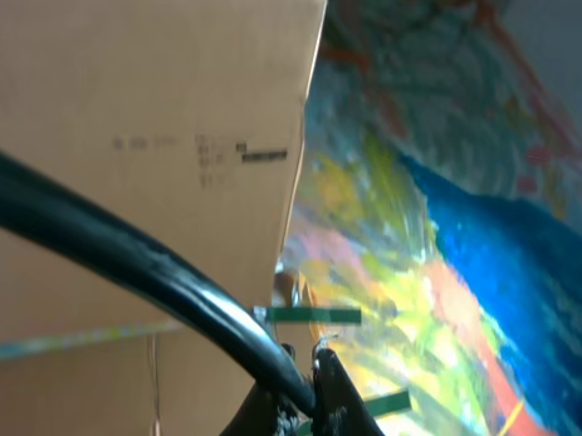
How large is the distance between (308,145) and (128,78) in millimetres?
1072

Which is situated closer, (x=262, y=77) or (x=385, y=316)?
(x=262, y=77)

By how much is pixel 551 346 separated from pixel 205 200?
1104 millimetres

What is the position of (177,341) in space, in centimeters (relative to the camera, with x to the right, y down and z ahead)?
(-29.1, 31.9, 106.7)

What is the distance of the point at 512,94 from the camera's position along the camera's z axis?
1.741m

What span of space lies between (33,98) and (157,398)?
0.793 metres

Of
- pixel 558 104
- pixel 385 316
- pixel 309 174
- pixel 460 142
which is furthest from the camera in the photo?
pixel 558 104

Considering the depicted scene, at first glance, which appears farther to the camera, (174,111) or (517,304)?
(517,304)

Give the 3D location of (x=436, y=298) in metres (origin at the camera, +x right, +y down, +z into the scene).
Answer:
(0.440, 0.242, 1.207)

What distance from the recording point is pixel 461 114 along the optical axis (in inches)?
64.88

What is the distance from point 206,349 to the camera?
106.4cm

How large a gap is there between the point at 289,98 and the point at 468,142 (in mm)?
1276

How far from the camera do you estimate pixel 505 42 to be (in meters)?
1.943

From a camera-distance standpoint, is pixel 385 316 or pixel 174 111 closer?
pixel 174 111

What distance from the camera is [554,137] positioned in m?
1.616

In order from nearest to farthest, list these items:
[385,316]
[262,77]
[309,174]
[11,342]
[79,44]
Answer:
[79,44] < [262,77] < [11,342] < [385,316] < [309,174]

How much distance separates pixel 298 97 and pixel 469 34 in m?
1.834

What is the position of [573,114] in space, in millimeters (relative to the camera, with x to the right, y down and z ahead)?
(1223, -446, 1696)

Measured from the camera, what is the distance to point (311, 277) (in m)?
1.206

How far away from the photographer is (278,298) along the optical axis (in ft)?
3.804

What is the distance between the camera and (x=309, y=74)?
1.576 ft

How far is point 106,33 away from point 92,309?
697mm

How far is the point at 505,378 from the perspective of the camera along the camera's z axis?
109.0 cm
